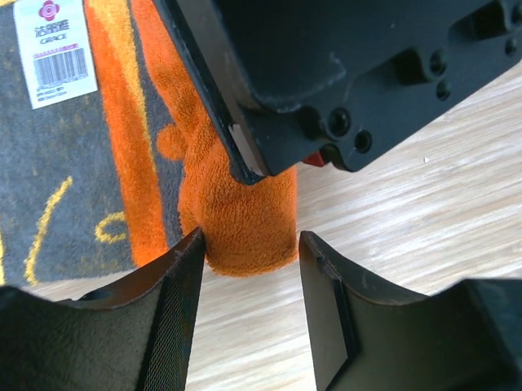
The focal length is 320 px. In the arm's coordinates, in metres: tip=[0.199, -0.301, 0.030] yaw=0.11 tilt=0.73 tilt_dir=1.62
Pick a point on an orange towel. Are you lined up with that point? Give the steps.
Orange towel: at (247, 221)
Spot straight below the gripper: (254, 236)
Error right in the image ≈ -0.003 m
Error up in the image ≈ 0.009 m
Image right, in the arm's axes = (cos(yaw), sin(yaw)) = (cos(0.11), sin(0.11)) = (0.994, 0.110)
Image up, in the arm's axes = (-sin(yaw), cos(yaw)) = (-0.110, 0.994)
Move = error right × image right + error up × image up = -0.003 × (0.994, 0.110) + 0.009 × (-0.110, 0.994) = (-0.004, 0.009) m
Goal = tip + move = (0.199, -0.301) + (-0.004, 0.009) = (0.195, -0.292) m
Distance to move = √((-0.004)² + 0.009²) = 0.010 m
Lined up (within 0.02 m)? 0.010 < 0.02, so yes
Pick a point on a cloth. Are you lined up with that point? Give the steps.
Cloth: at (99, 195)
Spot straight below the gripper: (254, 236)
Error right in the image ≈ -0.079 m
Error up in the image ≈ 0.017 m
Image right, in the arm's axes = (cos(yaw), sin(yaw)) = (cos(0.11), sin(0.11)) = (0.994, 0.110)
Image up, in the arm's axes = (-sin(yaw), cos(yaw)) = (-0.110, 0.994)
Move = error right × image right + error up × image up = -0.079 × (0.994, 0.110) + 0.017 × (-0.110, 0.994) = (-0.080, 0.008) m
Goal = tip + move = (0.199, -0.301) + (-0.080, 0.008) = (0.119, -0.293) m
Distance to move = √((-0.080)² + 0.008²) = 0.080 m
Lined up (within 0.02 m)? 0.080 ≥ 0.02, so no
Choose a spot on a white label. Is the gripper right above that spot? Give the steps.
White label: at (51, 28)
Spot straight below the gripper: (254, 236)
Error right in the image ≈ -0.093 m
Error up in the image ≈ 0.096 m
Image right, in the arm's axes = (cos(yaw), sin(yaw)) = (cos(0.11), sin(0.11)) = (0.994, 0.110)
Image up, in the arm's axes = (-sin(yaw), cos(yaw)) = (-0.110, 0.994)
Move = error right × image right + error up × image up = -0.093 × (0.994, 0.110) + 0.096 × (-0.110, 0.994) = (-0.103, 0.085) m
Goal = tip + move = (0.199, -0.301) + (-0.103, 0.085) = (0.096, -0.216) m
Distance to move = √((-0.103)² + 0.085²) = 0.134 m
Lined up (within 0.02 m)? 0.134 ≥ 0.02, so no
